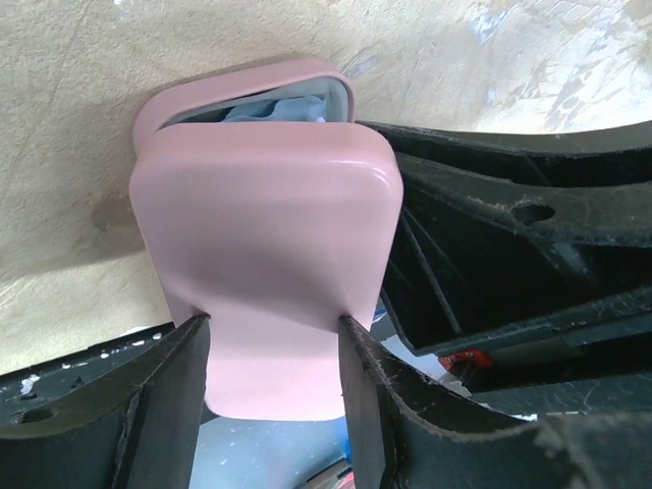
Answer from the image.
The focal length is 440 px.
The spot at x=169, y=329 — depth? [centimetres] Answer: 19.7 centimeters
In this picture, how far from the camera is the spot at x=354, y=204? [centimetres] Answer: 11.0 centimeters
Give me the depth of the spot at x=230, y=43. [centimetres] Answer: 12.1 centimeters
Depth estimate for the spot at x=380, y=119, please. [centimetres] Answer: 18.6 centimeters
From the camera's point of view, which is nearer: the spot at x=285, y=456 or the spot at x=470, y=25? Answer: The spot at x=470, y=25
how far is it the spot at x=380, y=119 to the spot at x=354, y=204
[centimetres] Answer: 8.8 centimeters
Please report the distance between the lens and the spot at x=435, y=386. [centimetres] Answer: 8.6 centimeters
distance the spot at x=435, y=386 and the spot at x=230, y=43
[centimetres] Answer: 10.3 centimeters
